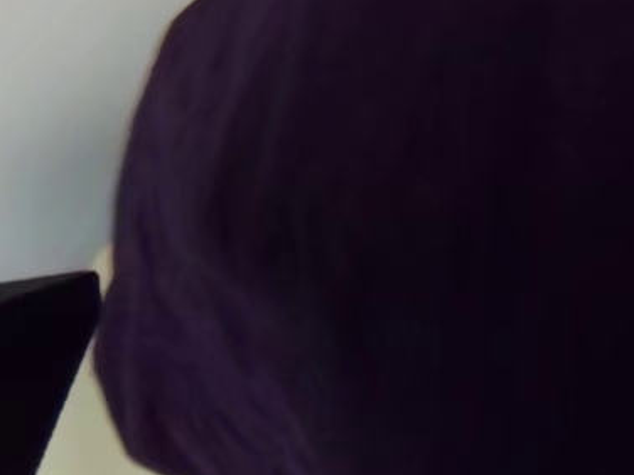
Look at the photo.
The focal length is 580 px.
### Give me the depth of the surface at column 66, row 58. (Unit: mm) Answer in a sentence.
The surface at column 66, row 58 has a depth from the camera of 428 millimetres.

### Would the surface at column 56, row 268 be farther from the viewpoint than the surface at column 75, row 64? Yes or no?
yes

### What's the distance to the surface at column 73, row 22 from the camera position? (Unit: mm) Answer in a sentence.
The camera is separated from the surface at column 73, row 22 by 397 millimetres.

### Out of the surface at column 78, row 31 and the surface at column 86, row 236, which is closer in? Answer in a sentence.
Looking at the surface at column 78, row 31 and the surface at column 86, row 236, the camera sits closer to the surface at column 78, row 31.

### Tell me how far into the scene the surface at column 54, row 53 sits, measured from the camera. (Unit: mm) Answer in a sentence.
The surface at column 54, row 53 lies at roughly 418 millimetres from the camera.

